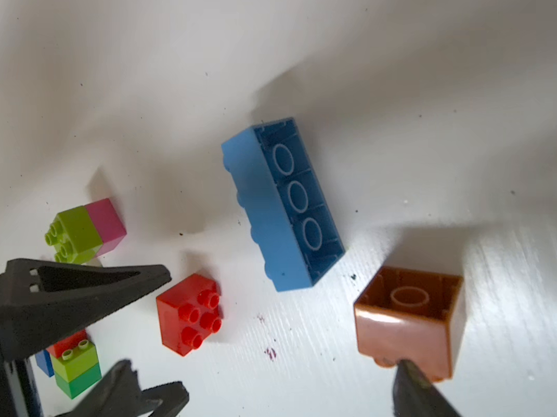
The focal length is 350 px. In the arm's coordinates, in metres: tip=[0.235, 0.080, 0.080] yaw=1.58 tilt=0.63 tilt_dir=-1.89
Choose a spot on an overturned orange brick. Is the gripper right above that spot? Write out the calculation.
Overturned orange brick: pixel (407, 317)
Where the gripper would land: (356, 271)
Gap right in the picture ≈ 0.026 m
Gap up in the picture ≈ 0.006 m, ignoring height (the point only appears below the landing spot because of the viewpoint)
Picture right, in the arm's axes = (cos(yaw), sin(yaw)) = (cos(1.58), sin(1.58)) = (-0.009, 1.000)
Picture up, in the arm's axes = (-sin(yaw), cos(yaw)) = (-1.000, -0.009)
Move = gap right × picture right + gap up × picture up = 0.026 × (-0.009, 1.000) + 0.006 × (-1.000, -0.009) = (-0.006, 0.026) m
New position = tip + move = (0.235, 0.080) + (-0.006, 0.026) = (0.229, 0.106) m
Distance to move = √((-0.006)² + 0.026²) = 0.027 m
Lined up (within 0.02 m)? 0.027 ≥ 0.02, so no
